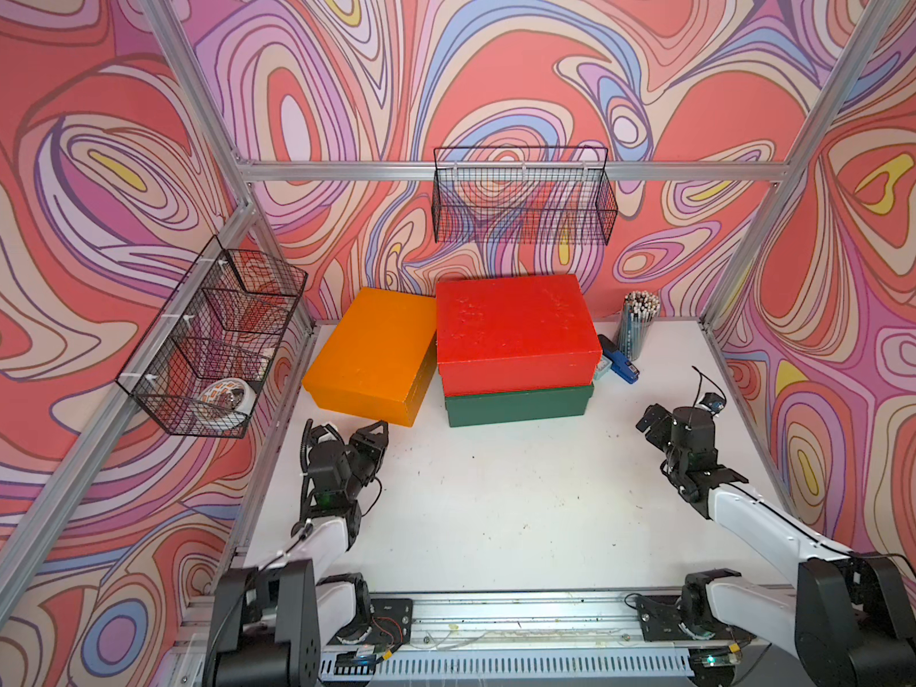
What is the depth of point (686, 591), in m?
0.681
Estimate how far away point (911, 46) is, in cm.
66.4
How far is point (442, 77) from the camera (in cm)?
80.0
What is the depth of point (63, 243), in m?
0.551
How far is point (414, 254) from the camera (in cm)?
109.3
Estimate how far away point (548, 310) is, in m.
0.934
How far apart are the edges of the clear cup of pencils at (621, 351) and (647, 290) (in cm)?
16.9
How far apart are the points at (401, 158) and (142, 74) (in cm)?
43.8
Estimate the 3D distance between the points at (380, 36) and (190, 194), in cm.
45.5
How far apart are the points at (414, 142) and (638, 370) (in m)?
0.753
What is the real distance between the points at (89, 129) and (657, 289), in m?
1.208
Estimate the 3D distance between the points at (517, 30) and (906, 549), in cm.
109.7
